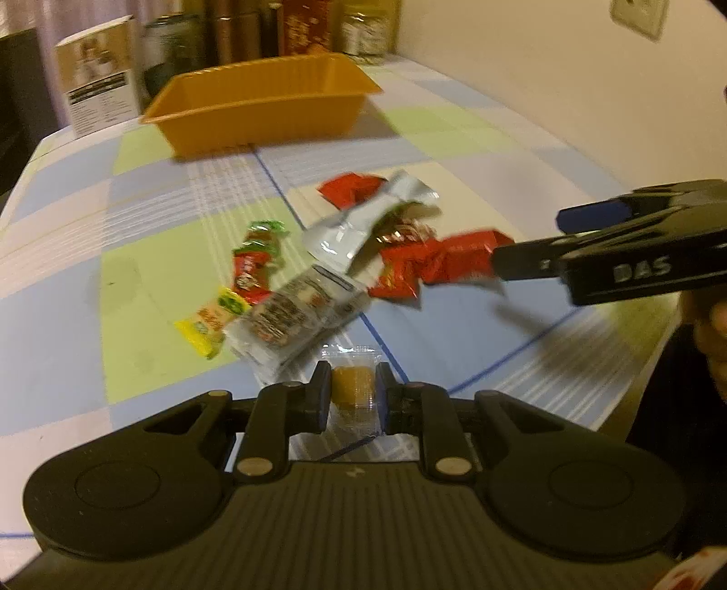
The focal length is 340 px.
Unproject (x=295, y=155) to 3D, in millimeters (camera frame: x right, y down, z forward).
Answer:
(-66, -144, 350)

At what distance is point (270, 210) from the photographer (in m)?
0.287

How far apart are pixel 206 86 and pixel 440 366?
506 mm

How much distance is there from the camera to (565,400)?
0.182 m

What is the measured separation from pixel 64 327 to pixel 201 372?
135mm

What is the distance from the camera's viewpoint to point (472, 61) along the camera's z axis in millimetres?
549

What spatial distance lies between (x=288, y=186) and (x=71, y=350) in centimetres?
24.1

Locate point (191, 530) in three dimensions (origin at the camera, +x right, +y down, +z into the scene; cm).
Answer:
(-2.6, 3.9, 3.9)

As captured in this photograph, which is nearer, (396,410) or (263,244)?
(396,410)

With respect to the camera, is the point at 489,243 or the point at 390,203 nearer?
the point at 489,243

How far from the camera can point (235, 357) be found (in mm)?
194

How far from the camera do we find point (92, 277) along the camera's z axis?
0.222 meters

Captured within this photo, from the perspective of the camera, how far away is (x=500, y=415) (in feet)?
0.256

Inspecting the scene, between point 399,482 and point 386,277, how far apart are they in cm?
17.1

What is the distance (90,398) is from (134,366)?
0.135 ft

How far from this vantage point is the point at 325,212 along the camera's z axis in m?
0.289

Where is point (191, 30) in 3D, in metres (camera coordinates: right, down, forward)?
(-0.282, -0.441, 0.405)

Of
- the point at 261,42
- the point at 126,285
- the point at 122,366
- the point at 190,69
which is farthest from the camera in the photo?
the point at 261,42

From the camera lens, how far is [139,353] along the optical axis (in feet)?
0.614

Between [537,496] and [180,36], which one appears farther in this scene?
[180,36]

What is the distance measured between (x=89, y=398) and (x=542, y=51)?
0.724 metres

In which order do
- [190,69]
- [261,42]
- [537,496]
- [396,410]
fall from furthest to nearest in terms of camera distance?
[261,42], [190,69], [396,410], [537,496]

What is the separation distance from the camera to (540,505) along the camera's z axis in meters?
0.044
